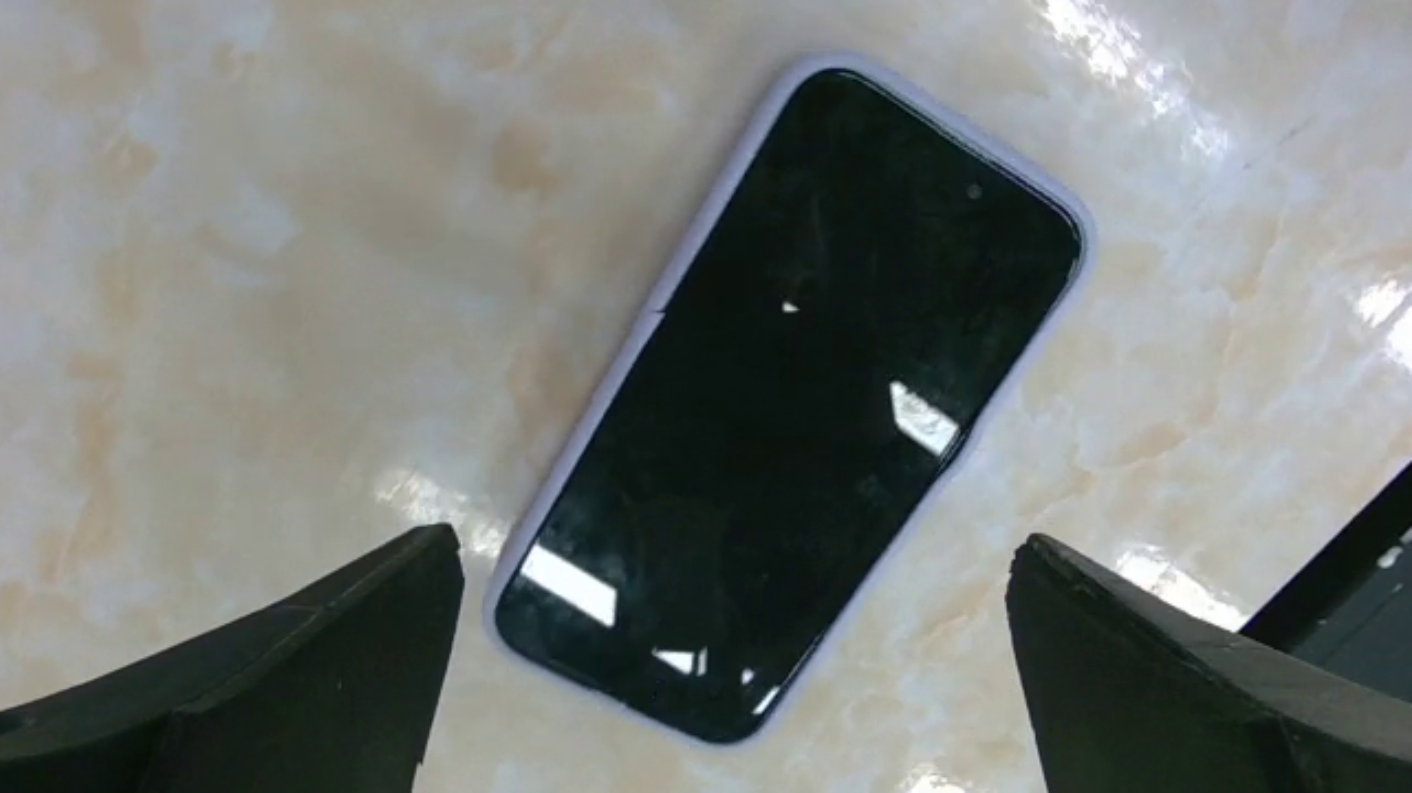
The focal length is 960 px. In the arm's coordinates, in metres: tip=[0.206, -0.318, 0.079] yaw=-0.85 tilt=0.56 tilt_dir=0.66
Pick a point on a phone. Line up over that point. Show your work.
Phone: pixel (869, 276)
Where the gripper would land: (714, 443)
Offset right in the image ~ 0.032 m
Offset up in the image ~ 0.036 m
Image right, in the arm's axes = (cos(yaw), sin(yaw)) = (cos(-0.85), sin(-0.85)) = (0.660, -0.751)
Image up, in the arm's axes = (-sin(yaw), cos(yaw)) = (0.751, 0.660)
Move = offset right * image right + offset up * image up = 0.032 * (0.660, -0.751) + 0.036 * (0.751, 0.660) = (0.048, 0.000) m
Goal = tip + move = (0.206, -0.318) + (0.048, 0.000) = (0.254, -0.318) m
Length of the move = sqrt(0.048**2 + 0.000**2) = 0.048 m
Already lined up (within 0.02 m)? 0.048 >= 0.02, so no
